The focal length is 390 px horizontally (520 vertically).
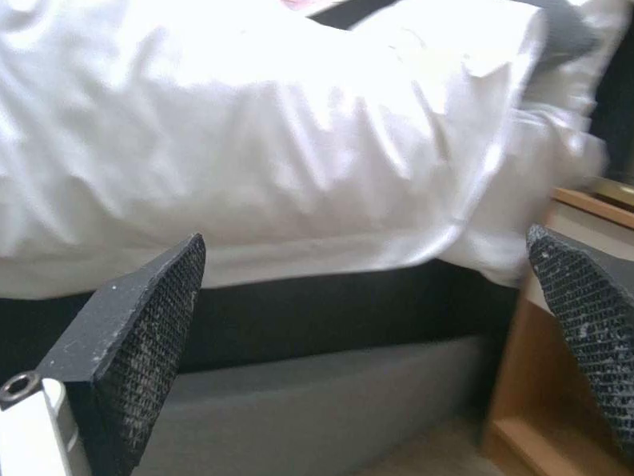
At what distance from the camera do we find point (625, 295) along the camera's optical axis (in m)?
0.081

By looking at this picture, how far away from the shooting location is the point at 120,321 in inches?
3.33

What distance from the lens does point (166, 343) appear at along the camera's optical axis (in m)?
0.099

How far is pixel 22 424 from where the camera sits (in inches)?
2.68

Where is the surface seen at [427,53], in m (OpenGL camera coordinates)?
(0.148, 0.185, -0.510)

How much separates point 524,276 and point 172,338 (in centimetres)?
74.4

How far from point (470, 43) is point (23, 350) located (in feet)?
1.960

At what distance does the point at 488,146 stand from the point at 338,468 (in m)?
0.473

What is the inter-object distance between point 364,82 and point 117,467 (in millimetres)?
423

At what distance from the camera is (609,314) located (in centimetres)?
8.5

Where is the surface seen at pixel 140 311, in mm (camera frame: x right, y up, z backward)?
(-39, -12, -87)

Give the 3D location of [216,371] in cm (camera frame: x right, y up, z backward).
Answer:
(-13.6, -13.6, -53.6)

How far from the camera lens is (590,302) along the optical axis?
0.091 metres

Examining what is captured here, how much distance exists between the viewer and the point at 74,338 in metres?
0.083

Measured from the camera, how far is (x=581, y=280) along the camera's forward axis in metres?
0.095

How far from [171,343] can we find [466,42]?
0.527 meters

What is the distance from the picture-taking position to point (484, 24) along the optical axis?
52.1 cm
